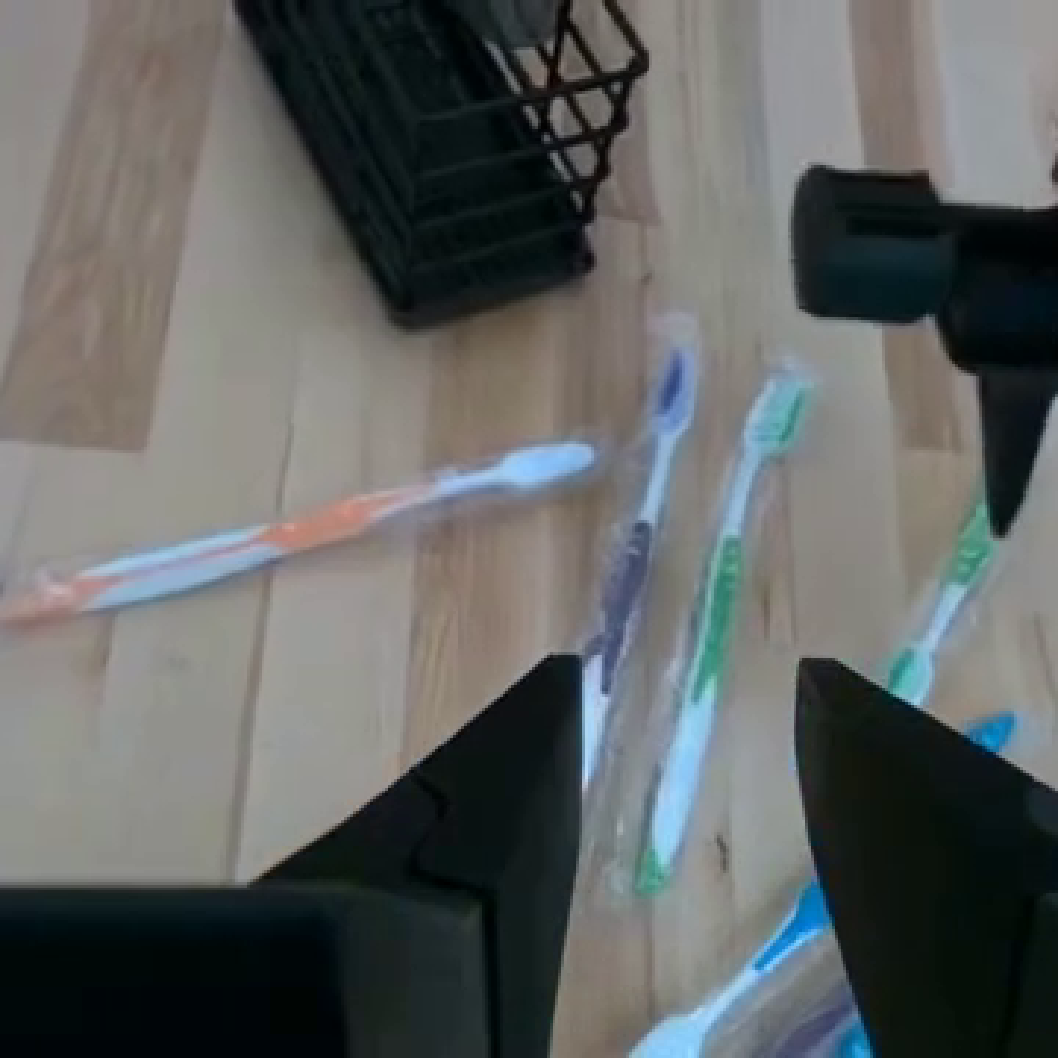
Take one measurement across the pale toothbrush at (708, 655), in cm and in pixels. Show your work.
Actual size ≈ 18.9 cm
Edges: (642, 890), (789, 370)
Size in the image = √((789 − 642)² + (890 − 370)²) = 540 px
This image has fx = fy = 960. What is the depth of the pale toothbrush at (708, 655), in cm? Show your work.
Distance = focal length × actual size / size in the image = 960 × 18.9 / 540 = 33.6 cm
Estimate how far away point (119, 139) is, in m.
0.335
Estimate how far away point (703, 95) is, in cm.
40.1
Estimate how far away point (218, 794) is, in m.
0.274
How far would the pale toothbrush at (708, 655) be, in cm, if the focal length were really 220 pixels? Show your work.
Distance = focal length × actual size / size in the image = 220 × 18.9 / 540 = 7.7 cm
